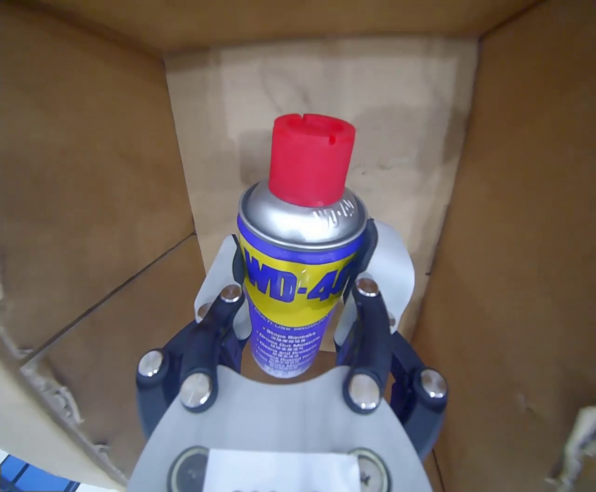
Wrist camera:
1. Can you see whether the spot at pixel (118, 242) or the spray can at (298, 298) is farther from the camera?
The spot at pixel (118, 242)
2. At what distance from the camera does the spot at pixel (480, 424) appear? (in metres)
About 0.121 metres
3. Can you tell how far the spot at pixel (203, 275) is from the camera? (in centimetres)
About 22.9 centimetres
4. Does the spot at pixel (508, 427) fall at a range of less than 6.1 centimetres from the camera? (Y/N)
N
